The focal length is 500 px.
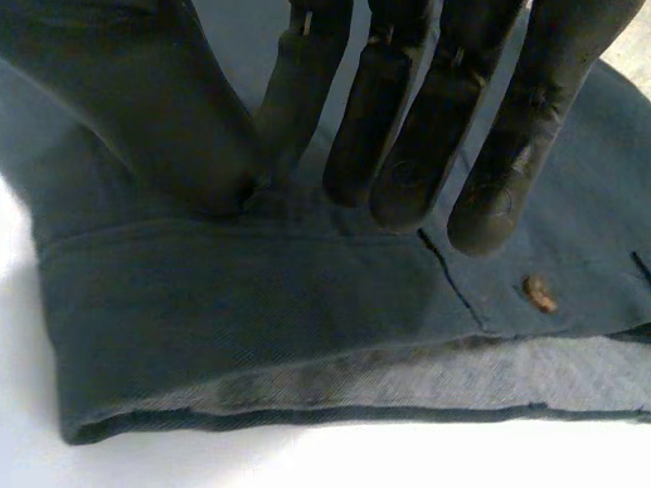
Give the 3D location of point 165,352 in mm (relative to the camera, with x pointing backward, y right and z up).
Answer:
(-118, -38, -26)

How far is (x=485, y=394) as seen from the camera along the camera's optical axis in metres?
0.170

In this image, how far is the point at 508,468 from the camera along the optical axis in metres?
0.162

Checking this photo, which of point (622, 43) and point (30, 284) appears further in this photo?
point (622, 43)

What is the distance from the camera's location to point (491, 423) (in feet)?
0.545

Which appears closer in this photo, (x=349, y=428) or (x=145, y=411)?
(x=145, y=411)

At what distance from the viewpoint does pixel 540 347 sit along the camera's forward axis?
0.205 metres

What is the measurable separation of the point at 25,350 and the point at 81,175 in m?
0.051

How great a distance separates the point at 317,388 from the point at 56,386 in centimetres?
6.5

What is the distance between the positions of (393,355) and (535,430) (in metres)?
0.064

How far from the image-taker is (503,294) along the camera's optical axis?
202 millimetres

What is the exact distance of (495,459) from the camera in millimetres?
161

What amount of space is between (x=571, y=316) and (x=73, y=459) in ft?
0.654

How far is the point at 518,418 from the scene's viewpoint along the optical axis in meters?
0.173

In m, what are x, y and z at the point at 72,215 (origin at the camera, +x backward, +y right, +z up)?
(-0.132, -0.067, 0.007)

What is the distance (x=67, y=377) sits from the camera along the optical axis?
108 millimetres

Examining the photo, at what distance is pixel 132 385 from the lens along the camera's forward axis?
110 millimetres

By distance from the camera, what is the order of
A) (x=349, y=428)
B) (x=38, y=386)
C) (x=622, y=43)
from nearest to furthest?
(x=38, y=386) → (x=349, y=428) → (x=622, y=43)

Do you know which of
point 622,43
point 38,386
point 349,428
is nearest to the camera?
point 38,386

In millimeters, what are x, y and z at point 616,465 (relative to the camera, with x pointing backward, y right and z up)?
(-188, 112, -85)

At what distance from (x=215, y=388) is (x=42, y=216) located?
0.208 feet

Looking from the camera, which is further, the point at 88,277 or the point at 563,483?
the point at 563,483

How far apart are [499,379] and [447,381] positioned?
0.027 m
